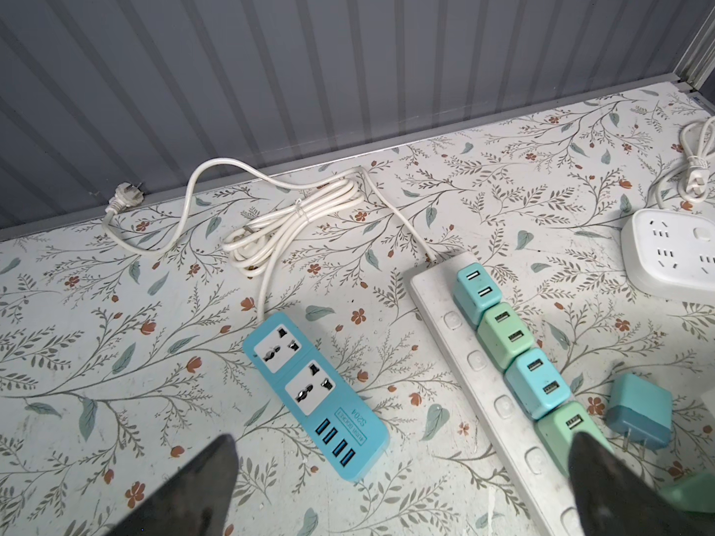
After turning this image a quarter turn clockwise, is the shorter blue power strip at (x=347, y=432) above or below the plug at (x=538, y=387)?
=> above
Measuring horizontal pixel position from the image's left edge, is the shorter blue power strip at (x=347, y=432) farther from that edge than the plug at (x=538, y=387)?
=> no
